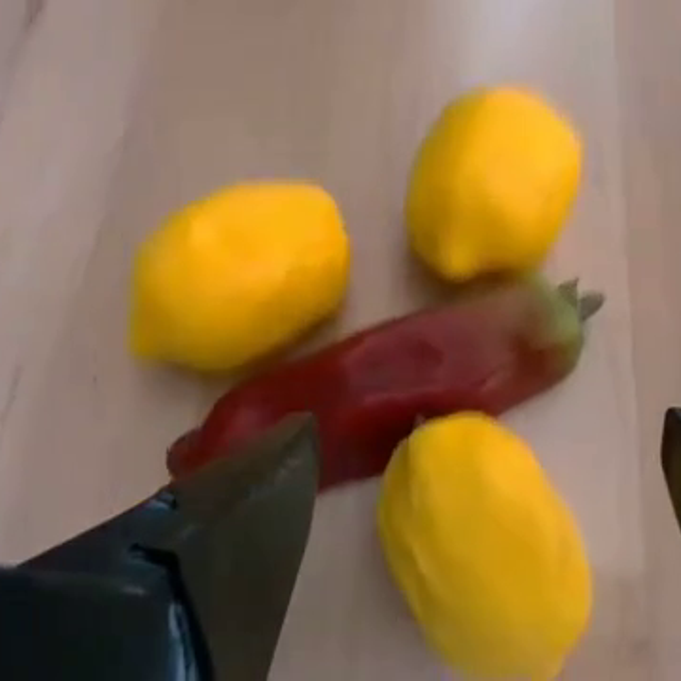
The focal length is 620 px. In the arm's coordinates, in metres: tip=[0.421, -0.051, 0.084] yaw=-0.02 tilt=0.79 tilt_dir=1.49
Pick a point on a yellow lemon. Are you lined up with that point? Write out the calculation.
Yellow lemon: pixel (477, 528)
Spot straight below the gripper: (456, 491)
Offset right in the picture: about 0.005 m
Offset up in the picture: about -0.009 m
Picture right, in the arm's axes = (cos(yaw), sin(yaw)) = (cos(-0.02), sin(-0.02)) = (1.000, -0.020)
Picture up, in the arm's axes = (-sin(yaw), cos(yaw)) = (0.020, 1.000)
Move = offset right * picture right + offset up * picture up = 0.005 * (1.000, -0.020) + (-0.009) * (0.020, 1.000) = (0.005, -0.009) m
Goal = tip + move = (0.421, -0.051) + (0.005, -0.009) = (0.426, -0.060) m
Length of the move = sqrt(0.005^2 + (-0.009)^2) = 0.010 m
Lined up (within 0.02 m)? 0.010 < 0.02, so yes
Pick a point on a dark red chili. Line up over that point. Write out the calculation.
Dark red chili: pixel (473, 352)
Spot straight below the gripper: (456, 491)
Offset right in the picture: about 0.007 m
Offset up in the picture: about 0.042 m
Picture right, in the arm's axes = (cos(yaw), sin(yaw)) = (cos(-0.02), sin(-0.02)) = (1.000, -0.020)
Picture up, in the arm's axes = (-sin(yaw), cos(yaw)) = (0.020, 1.000)
Move = offset right * picture right + offset up * picture up = 0.007 * (1.000, -0.020) + 0.042 * (0.020, 1.000) = (0.008, 0.042) m
Goal = tip + move = (0.421, -0.051) + (0.008, 0.042) = (0.429, -0.009) m
Length of the move = sqrt(0.008^2 + 0.042^2) = 0.043 m
Lined up before moving (within 0.02 m)? 0.043 >= 0.02, so no
